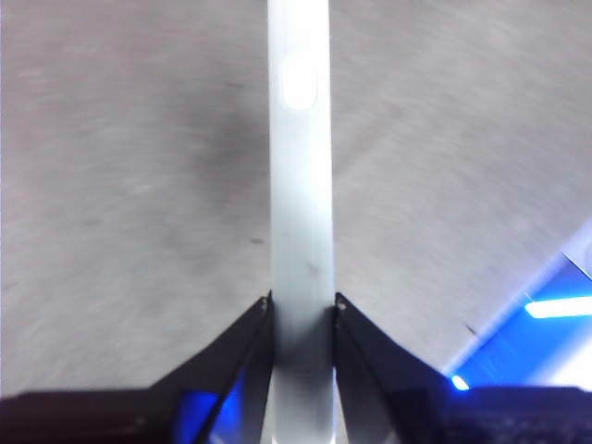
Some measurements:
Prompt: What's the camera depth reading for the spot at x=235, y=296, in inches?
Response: About 11.6 inches.

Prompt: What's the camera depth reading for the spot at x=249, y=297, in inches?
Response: About 11.6 inches.

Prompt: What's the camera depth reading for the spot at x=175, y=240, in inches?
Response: About 12.0 inches.

